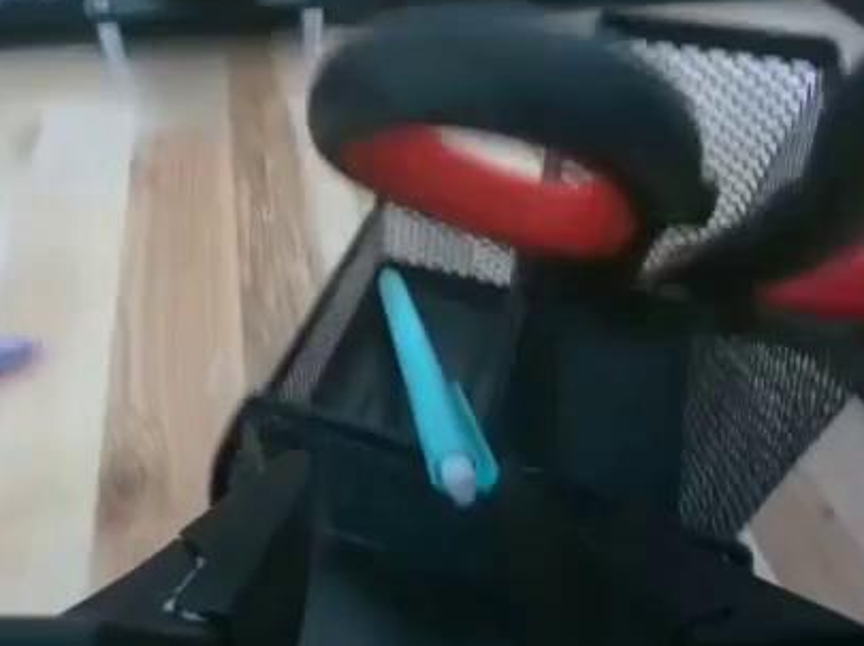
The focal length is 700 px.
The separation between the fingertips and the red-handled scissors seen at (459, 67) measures 6.6 centimetres.
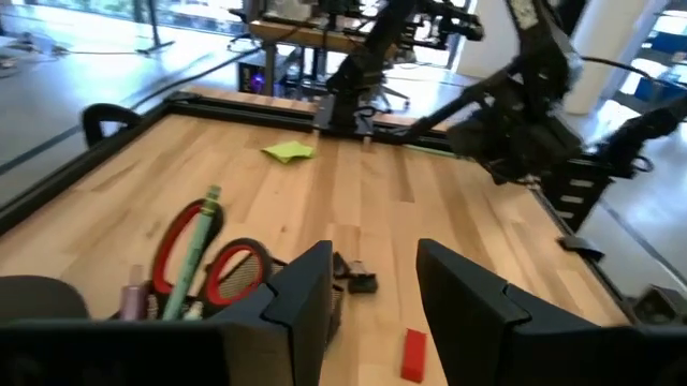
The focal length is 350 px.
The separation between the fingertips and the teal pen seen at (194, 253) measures 15.1 centimetres.
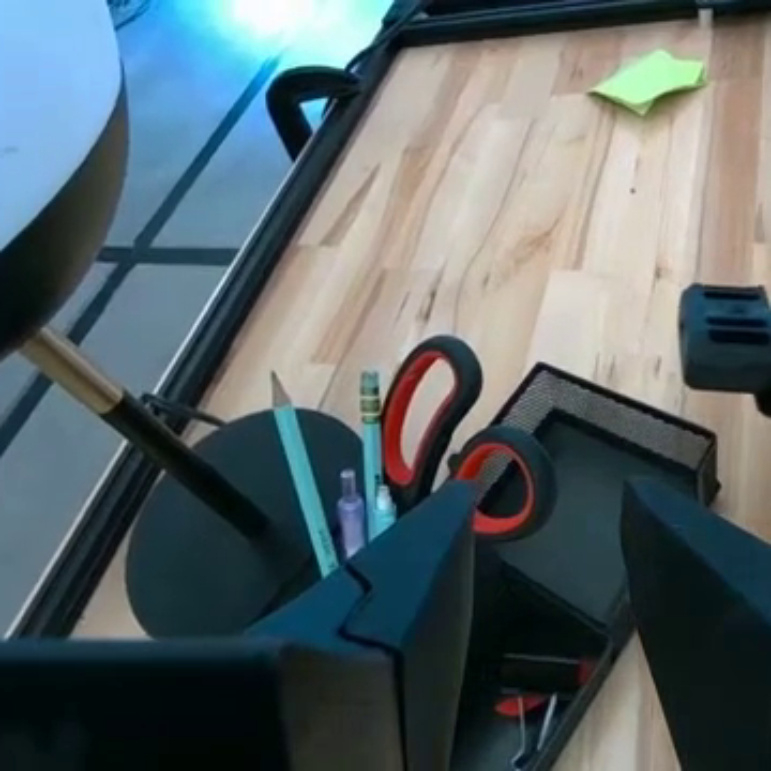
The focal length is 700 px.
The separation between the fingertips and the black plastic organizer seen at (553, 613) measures 24.2 centimetres.
